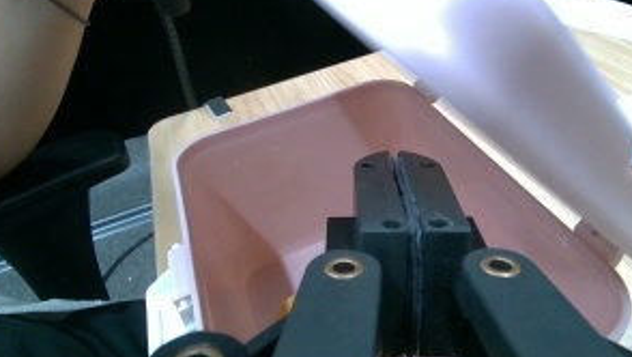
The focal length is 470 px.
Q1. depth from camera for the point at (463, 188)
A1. It's 27.1 cm away.

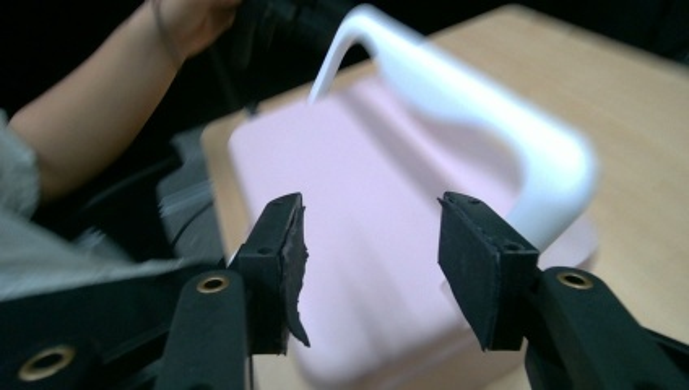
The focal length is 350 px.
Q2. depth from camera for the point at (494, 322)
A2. It's 7.5 cm away.

